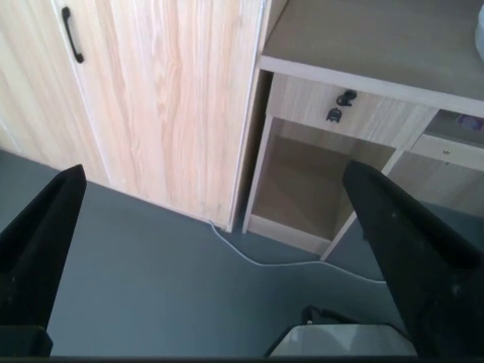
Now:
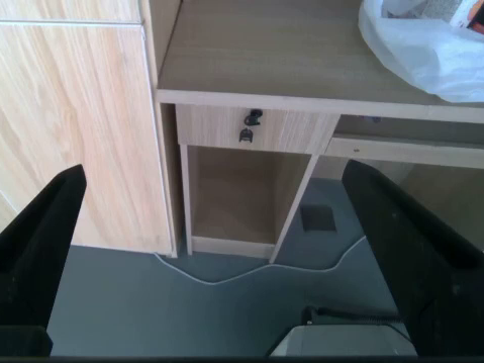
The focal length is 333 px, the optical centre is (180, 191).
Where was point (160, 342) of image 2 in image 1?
[199, 302]
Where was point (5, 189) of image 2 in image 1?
[98, 131]
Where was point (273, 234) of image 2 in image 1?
[331, 230]
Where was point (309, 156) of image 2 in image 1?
[393, 150]
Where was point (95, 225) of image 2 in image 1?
[165, 182]
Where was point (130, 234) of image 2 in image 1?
[195, 197]
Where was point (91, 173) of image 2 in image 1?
[178, 128]
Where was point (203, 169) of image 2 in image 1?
[274, 156]
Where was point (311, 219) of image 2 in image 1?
hidden
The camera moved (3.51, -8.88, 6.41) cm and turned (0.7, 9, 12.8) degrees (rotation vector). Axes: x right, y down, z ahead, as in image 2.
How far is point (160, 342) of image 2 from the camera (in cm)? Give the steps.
Match in image 1: (199, 302)
Lens distortion: small
With the camera's turn undone = (199, 302) rotated by (-0.7, -9, -12.8) degrees = (172, 305)
Shift in y = 305 − 342 = -37 px
Pixels from centre = 305 − 191 = 114 px
Depth = (focal length × move down − pixels from centre × move ahead) ÷ shift = (333 × (-8.88) − 114 × 6.41) ÷ (-37) = (-2957.04 − 730.74) ÷ (-37) = -3687.78 ÷ (-37) = 99.7 cm
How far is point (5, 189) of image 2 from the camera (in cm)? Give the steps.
Match in image 1: (98, 131)
Lens distortion: small
With the camera's turn undone = (98, 131) rotated by (-0.7, -9, -12.8) degrees = (29, 159)
Shift in y = 159 − 189 = -30 px
Pixels from centre = 159 − 191 = -32 px
Depth = (focal length × move down − pixels from centre × move ahead) ÷ shift = (333 × (-8.88) − (-32) × 6.41) ÷ (-30) = (-2957.04 − (-205.12)) ÷ (-30) = -2751.92 ÷ (-30) = 91.7 cm
